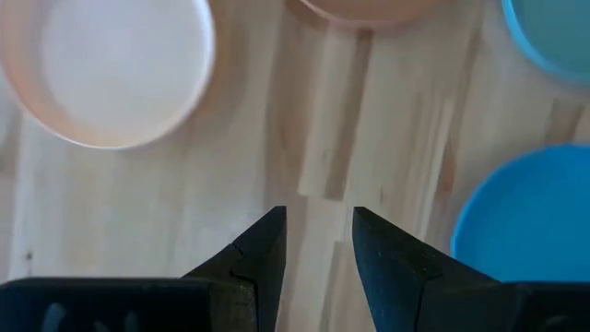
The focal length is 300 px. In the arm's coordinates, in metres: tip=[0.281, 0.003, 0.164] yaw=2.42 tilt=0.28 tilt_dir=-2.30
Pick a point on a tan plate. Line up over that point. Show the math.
Tan plate: at (373, 14)
Spot straight below the gripper: (308, 176)
Offset right in the picture ≈ 0.059 m
Offset up in the picture ≈ 0.146 m
Picture right, in the arm's axes = (cos(yaw), sin(yaw)) = (cos(2.42), sin(2.42)) = (-0.751, 0.661)
Picture up, in the arm's axes = (-sin(yaw), cos(yaw)) = (-0.661, -0.751)
Move = offset right × picture right + offset up × picture up = 0.059 × (-0.751, 0.661) + 0.146 × (-0.661, -0.751) = (-0.141, -0.071) m
Goal = tip + move = (0.281, 0.003) + (-0.141, -0.071) = (0.140, -0.068) m
Distance to move = √((-0.141)² + (-0.071)²) = 0.158 m
Lined up before the move (within 0.02 m)? 0.158 ≥ 0.02, so no
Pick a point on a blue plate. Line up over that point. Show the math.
Blue plate: at (521, 236)
Spot straight below the gripper: (308, 176)
Offset right in the picture ≈ 0.210 m
Offset up in the picture ≈ -0.062 m
Picture right, in the arm's axes = (cos(yaw), sin(yaw)) = (cos(2.42), sin(2.42)) = (-0.751, 0.661)
Picture up, in the arm's axes = (-sin(yaw), cos(yaw)) = (-0.661, -0.751)
Move = offset right × picture right + offset up × picture up = 0.210 × (-0.751, 0.661) + (-0.062) × (-0.661, -0.751) = (-0.117, 0.185) m
Goal = tip + move = (0.281, 0.003) + (-0.117, 0.185) = (0.164, 0.188) m
Distance to move = √((-0.117)² + 0.185²) = 0.219 m
Lined up before the move (within 0.02 m)? 0.219 ≥ 0.02, so no
